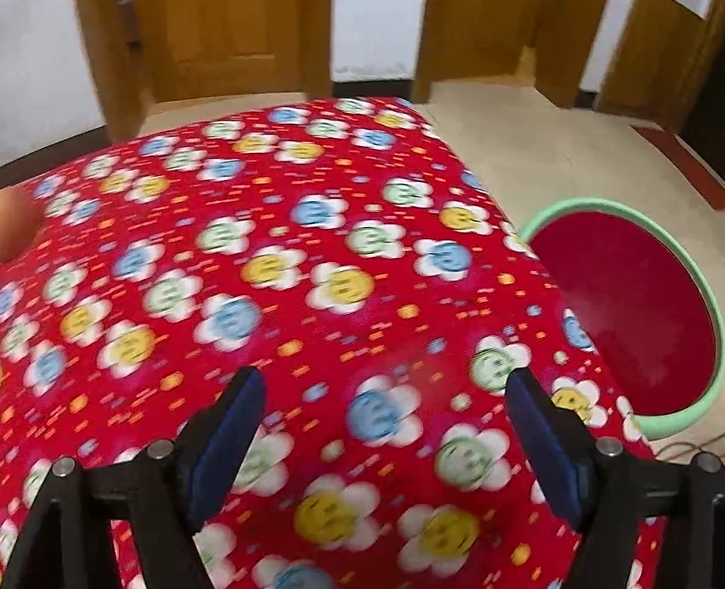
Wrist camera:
distance from camera to the surface at [183, 407]?
=> 18.7 centimeters
hey which is further back, the surface at [279, 446] or the surface at [441, 228]
=> the surface at [441, 228]
What distance is the surface at [448, 337] from the camera at?
=> 21.8 centimeters
Which one is closer up, the surface at [182, 102] or the surface at [634, 117]?
=> the surface at [182, 102]
What depth would a depth sensor at the camera report for the surface at [391, 164]?
=> 32.1 centimeters
How far are the surface at [634, 117] and the surface at [391, 164] from each other?
=> 248.5 centimeters
